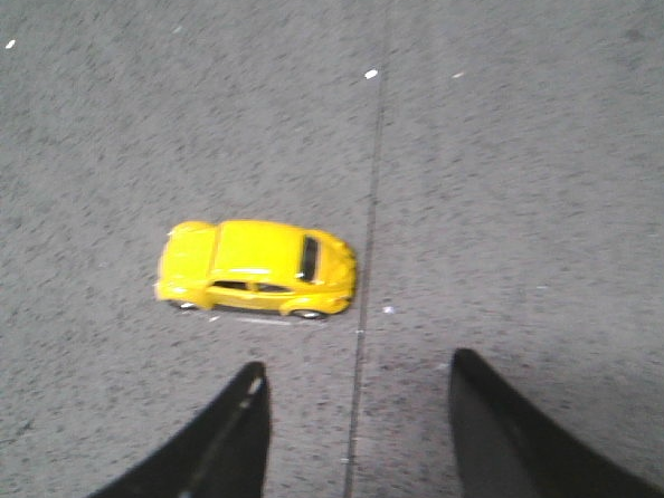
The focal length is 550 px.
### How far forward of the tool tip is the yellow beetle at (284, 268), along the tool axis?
16 cm

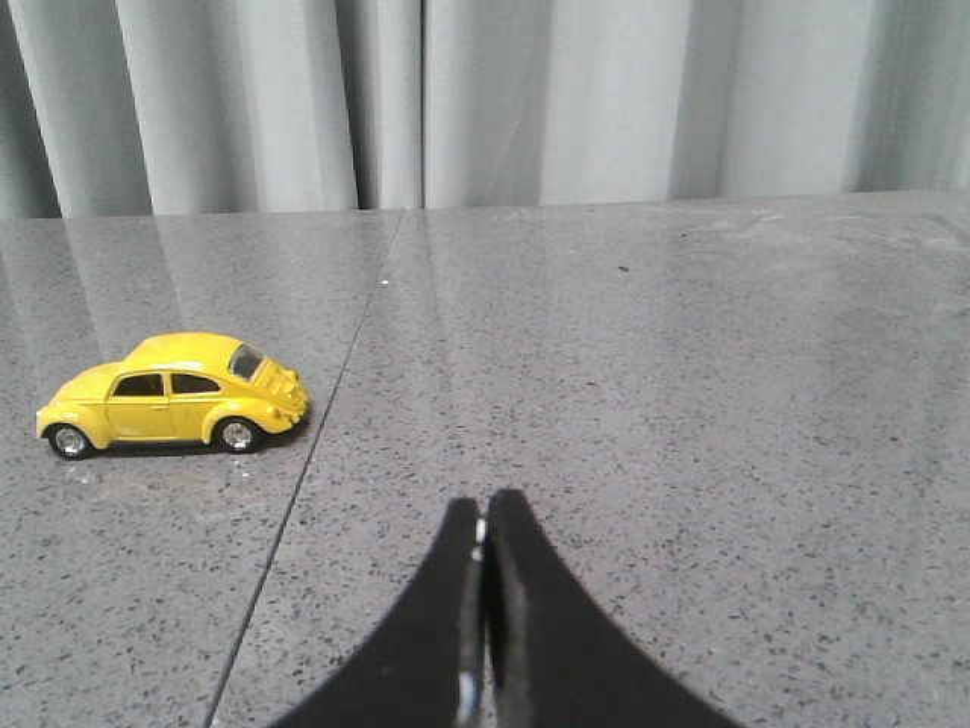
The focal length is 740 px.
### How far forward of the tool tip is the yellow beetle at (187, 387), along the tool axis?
18 cm

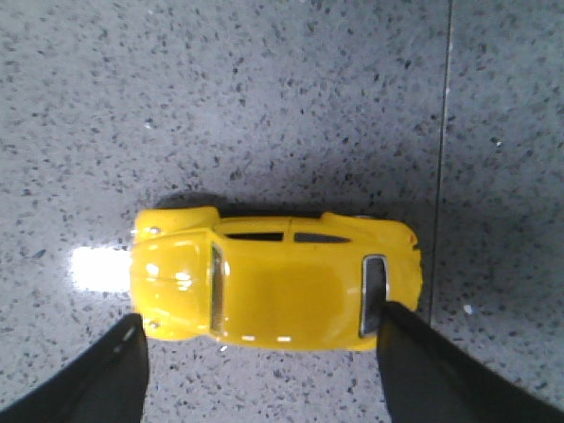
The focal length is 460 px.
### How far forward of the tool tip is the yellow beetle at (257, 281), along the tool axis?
4 cm

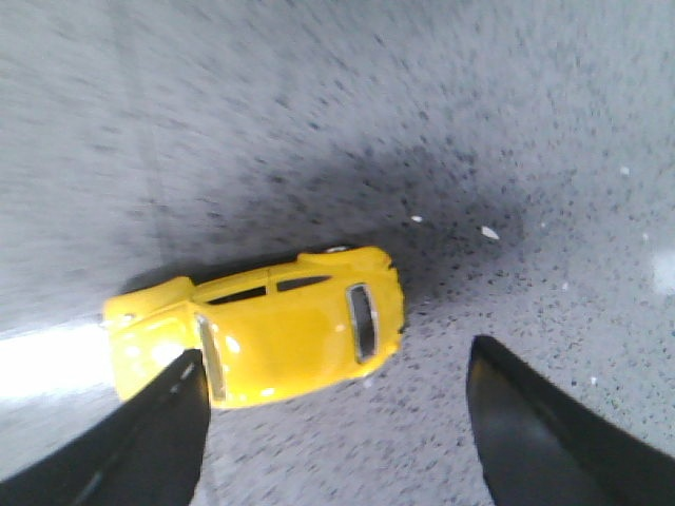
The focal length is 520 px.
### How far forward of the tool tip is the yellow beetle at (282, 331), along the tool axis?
4 cm

